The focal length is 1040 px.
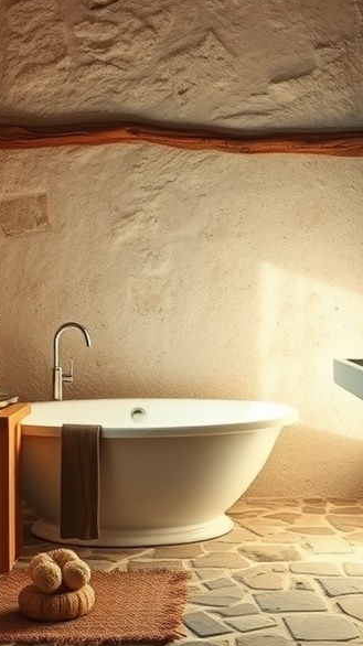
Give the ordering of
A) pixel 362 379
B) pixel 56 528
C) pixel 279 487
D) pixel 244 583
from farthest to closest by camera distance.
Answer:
pixel 279 487 → pixel 56 528 → pixel 244 583 → pixel 362 379

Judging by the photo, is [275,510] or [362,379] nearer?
[362,379]

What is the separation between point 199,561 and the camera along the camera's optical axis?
4.09 metres

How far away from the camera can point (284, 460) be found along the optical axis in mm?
5252

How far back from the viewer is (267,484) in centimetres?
526

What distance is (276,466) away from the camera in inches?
207

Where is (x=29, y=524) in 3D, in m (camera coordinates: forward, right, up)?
(4.71, -0.69, -0.91)

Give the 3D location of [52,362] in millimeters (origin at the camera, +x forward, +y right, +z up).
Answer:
(5139, -638, -194)

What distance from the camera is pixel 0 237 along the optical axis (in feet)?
17.0

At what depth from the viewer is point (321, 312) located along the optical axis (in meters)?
5.22

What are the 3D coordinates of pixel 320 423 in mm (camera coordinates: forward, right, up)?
(5244, 698, -507)

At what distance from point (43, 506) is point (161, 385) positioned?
105 centimetres

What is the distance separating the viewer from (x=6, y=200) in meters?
5.18

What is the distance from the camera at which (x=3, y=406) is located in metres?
4.21

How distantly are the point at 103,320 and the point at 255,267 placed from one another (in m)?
0.81

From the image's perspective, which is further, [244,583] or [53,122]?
[53,122]

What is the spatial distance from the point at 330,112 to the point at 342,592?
2526 millimetres

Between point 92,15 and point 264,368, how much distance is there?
6.47ft

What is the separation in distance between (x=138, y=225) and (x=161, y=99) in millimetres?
639

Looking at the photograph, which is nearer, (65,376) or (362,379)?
(362,379)

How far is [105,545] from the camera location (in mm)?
4298

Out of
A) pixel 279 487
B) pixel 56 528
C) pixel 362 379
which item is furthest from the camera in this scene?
pixel 279 487

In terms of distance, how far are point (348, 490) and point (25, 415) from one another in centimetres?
182
